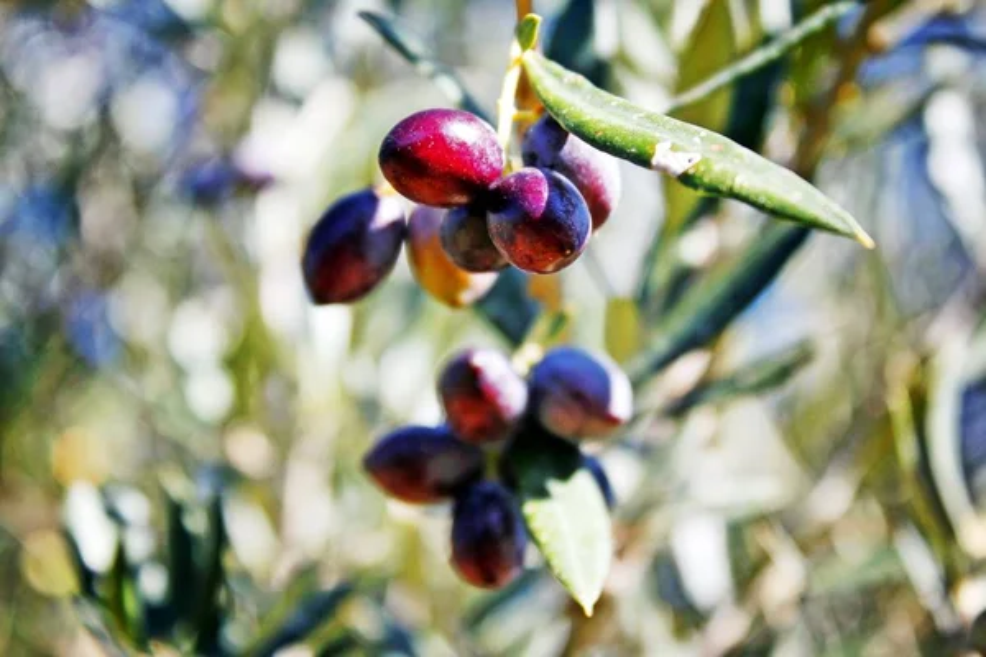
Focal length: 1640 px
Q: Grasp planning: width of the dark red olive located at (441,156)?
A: 15 millimeters
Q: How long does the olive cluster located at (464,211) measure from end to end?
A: 52 millimeters
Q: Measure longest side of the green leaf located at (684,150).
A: 55 millimeters
